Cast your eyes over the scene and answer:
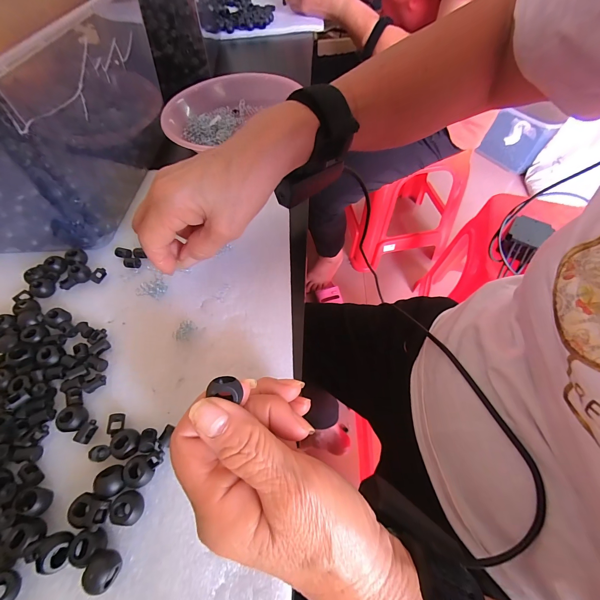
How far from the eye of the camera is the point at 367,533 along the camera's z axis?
0.130m

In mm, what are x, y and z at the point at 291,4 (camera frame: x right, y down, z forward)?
(-18, -638, 632)

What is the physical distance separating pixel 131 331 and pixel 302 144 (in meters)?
0.202

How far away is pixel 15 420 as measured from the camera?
7.84 inches

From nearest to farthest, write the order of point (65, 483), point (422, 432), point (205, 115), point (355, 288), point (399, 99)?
point (65, 483) → point (399, 99) → point (422, 432) → point (205, 115) → point (355, 288)

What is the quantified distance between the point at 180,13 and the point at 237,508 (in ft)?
2.178

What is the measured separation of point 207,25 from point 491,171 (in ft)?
5.042

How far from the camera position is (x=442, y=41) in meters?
0.222

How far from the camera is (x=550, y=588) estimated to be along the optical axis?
194 millimetres

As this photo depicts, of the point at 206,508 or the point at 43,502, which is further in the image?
the point at 43,502

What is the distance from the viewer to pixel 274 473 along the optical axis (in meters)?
0.125

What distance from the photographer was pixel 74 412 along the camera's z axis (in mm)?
200

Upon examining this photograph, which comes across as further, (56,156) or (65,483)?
(56,156)

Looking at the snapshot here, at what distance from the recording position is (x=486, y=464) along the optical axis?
22.5 centimetres

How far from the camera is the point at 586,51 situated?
17.9 cm

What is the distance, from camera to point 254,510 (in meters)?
0.124

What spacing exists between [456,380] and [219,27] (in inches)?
30.91

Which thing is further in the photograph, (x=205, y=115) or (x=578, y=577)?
(x=205, y=115)

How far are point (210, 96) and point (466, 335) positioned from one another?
0.468m

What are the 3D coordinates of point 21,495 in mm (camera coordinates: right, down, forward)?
(-162, 113, 170)

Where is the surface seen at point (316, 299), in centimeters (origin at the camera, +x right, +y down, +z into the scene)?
(6.4, -0.1, 111.1)

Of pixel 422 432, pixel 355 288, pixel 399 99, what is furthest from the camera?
pixel 355 288

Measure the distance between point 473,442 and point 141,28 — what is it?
560mm
